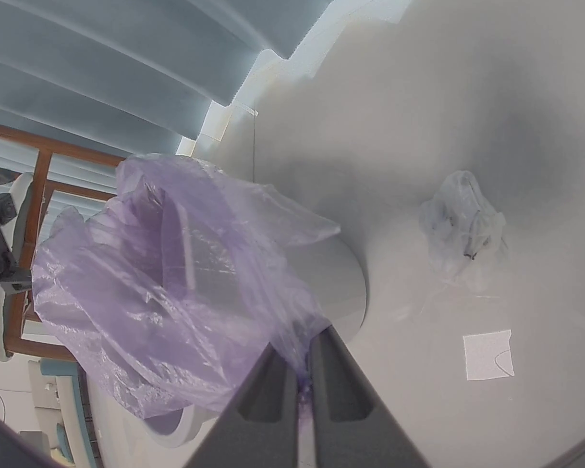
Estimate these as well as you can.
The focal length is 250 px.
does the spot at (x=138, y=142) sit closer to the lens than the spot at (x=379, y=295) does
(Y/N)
N
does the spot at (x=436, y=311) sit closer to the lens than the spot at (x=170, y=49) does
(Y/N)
Y
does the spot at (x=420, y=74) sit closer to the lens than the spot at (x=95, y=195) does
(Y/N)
Y
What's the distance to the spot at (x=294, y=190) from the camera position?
403 millimeters
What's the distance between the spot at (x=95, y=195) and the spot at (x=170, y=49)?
532 millimeters
